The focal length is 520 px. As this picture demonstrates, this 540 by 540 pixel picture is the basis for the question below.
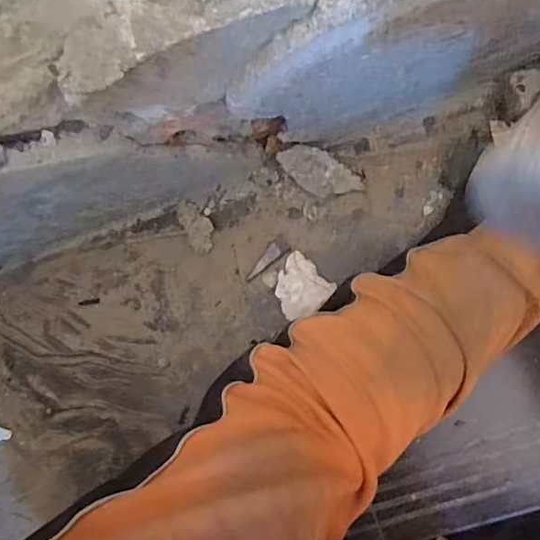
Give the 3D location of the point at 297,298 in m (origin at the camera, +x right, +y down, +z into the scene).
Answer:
(0.021, 0.021, 0.375)

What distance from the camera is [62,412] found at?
41.8 cm

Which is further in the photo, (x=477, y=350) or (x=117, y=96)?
(x=477, y=350)

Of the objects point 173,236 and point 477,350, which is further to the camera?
point 173,236

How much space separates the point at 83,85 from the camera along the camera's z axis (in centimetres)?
22.6

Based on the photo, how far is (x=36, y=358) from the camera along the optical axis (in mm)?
420

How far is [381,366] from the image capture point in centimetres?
29.9

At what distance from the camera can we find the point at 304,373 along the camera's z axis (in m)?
0.30

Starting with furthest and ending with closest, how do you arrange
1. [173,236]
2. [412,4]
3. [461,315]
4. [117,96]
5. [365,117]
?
[173,236] → [365,117] → [461,315] → [117,96] → [412,4]

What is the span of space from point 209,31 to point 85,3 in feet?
0.18

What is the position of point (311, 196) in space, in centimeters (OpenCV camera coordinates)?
(3.1, -5.2, 37.8)

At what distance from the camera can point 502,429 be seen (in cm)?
35.6

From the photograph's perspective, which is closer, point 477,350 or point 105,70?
point 105,70

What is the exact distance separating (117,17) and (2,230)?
0.582 feet

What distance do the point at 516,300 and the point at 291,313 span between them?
0.15 m

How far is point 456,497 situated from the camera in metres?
0.36

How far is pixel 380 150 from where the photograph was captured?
37.2cm

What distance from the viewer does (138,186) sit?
13.09 inches

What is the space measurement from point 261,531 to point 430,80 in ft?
0.86

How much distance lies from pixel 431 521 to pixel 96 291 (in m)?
0.30

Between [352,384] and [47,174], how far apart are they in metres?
0.20

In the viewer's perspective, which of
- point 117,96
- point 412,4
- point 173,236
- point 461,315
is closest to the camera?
point 412,4

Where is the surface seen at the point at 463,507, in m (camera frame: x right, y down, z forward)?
(0.139, 0.169, 0.360)
